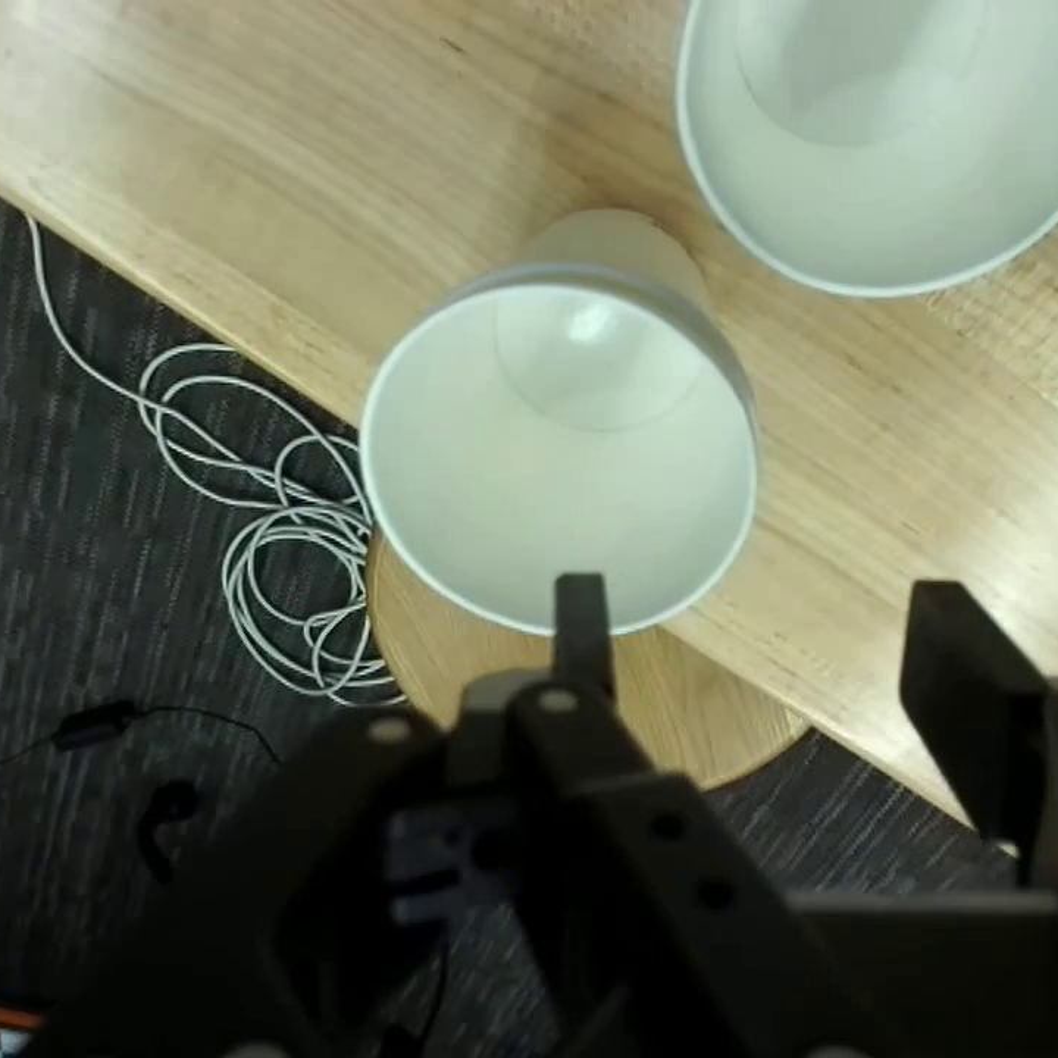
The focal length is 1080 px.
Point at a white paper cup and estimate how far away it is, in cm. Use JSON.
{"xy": [481, 438], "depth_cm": 24.0}
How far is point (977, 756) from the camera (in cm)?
14.2
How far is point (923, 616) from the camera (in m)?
0.162
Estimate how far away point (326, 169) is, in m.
0.293
